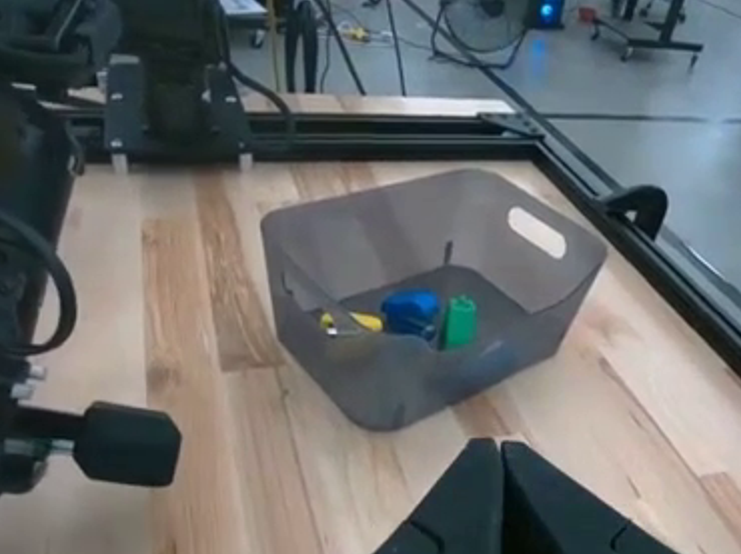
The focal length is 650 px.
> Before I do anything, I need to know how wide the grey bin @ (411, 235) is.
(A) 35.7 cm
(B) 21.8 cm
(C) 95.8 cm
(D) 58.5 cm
B
